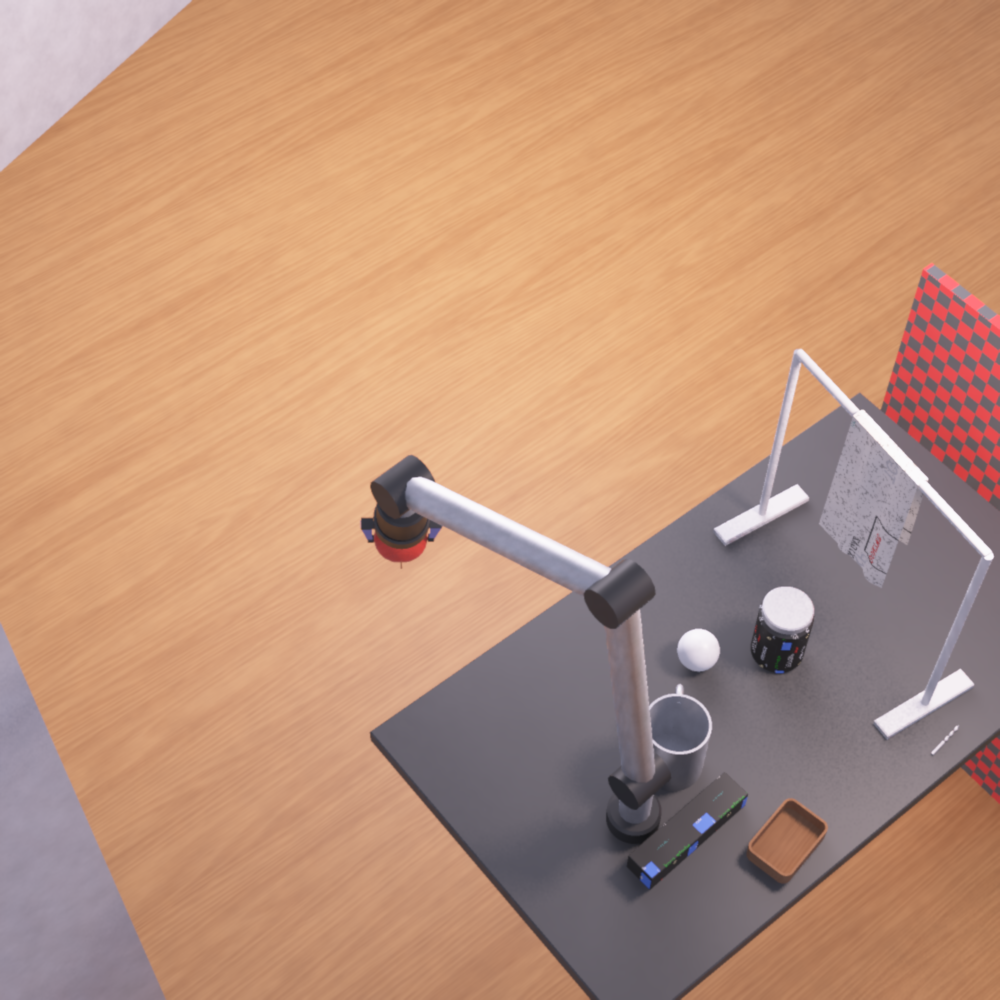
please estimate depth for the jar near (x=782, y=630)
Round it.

2.4 meters.

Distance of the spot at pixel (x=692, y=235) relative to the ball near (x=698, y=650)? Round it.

1.9 meters.

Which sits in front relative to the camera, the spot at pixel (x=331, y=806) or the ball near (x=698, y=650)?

The ball near (x=698, y=650).

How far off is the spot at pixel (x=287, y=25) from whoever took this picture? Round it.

4.6 meters.

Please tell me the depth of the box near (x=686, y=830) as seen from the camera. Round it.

2.3 meters.

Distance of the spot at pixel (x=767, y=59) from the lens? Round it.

4.6 meters.

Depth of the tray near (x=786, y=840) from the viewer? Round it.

2.4 meters.

